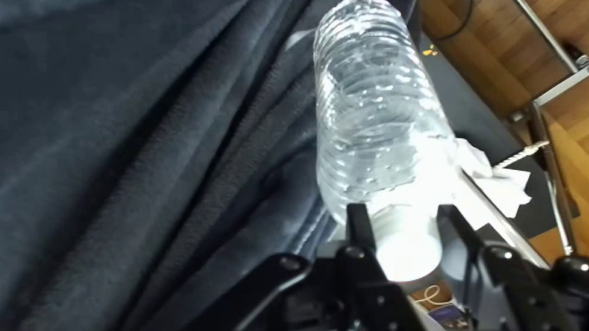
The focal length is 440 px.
**Question:** How far is pixel (536, 166) from where the picture was taken?
A: 93.9 centimetres B: 242.6 centimetres C: 58.5 centimetres D: 151.0 centimetres
**Answer:** A

**Question:** Report the point-to-point distance between pixel (439, 89) and pixel (349, 275).
A: 58.6 centimetres B: 87.7 centimetres
**Answer:** B

**Question:** Please tell me the depth of pixel (530, 137) as seen from the camera.
A: 179.9 centimetres B: 114.2 centimetres
**Answer:** B

**Question:** Report the depth value at pixel (472, 117).
A: 49.2 centimetres B: 92.7 centimetres
**Answer:** B

**Question:** Distance from pixel (370, 287) to pixel (536, 166)?
A: 328.0 centimetres B: 98.4 centimetres C: 179.6 centimetres
**Answer:** B

**Question:** depth from camera for pixel (439, 89)
A: 91.8 centimetres B: 44.9 centimetres
**Answer:** A

